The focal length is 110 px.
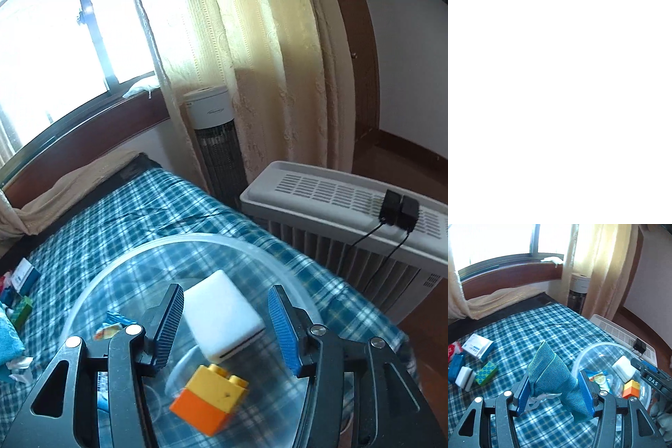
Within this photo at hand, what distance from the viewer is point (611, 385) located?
8.45 inches

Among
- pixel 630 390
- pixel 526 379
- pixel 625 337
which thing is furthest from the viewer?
pixel 625 337

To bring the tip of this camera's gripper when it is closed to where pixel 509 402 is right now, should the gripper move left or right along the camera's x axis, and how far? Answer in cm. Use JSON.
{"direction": "left", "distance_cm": 3.4}

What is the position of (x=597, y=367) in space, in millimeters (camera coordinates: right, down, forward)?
(96, 79, 250)

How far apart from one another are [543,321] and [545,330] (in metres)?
0.050

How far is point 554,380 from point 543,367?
1.7 cm

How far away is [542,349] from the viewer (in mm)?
110

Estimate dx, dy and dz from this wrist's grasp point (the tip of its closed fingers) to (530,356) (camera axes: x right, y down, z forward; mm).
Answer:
(-66, 5, 121)

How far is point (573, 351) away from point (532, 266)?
45.7 centimetres

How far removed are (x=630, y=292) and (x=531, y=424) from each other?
8.716 ft

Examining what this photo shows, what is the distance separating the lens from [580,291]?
1.829ft

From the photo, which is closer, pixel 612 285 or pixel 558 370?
pixel 558 370

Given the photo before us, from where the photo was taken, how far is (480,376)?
17.5 centimetres

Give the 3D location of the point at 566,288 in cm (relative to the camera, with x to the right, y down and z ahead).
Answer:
(3.9, -26.3, 54.8)

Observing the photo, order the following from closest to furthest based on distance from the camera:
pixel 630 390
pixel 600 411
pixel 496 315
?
pixel 600 411, pixel 630 390, pixel 496 315

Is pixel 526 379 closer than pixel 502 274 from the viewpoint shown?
Yes

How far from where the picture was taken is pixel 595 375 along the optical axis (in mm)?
209

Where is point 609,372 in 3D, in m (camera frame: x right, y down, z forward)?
(0.129, 0.091, 0.242)

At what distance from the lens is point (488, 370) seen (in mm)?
190

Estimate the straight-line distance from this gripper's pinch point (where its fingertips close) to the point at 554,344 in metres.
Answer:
0.161

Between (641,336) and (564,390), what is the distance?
2.294 metres

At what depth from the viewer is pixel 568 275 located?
1.631ft

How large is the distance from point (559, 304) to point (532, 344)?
0.252m

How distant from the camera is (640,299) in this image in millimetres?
1742

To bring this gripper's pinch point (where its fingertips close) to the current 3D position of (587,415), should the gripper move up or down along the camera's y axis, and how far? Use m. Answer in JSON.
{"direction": "down", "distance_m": 0.047}

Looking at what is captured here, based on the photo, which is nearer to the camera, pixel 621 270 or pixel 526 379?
pixel 526 379

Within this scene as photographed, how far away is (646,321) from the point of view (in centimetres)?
183.8
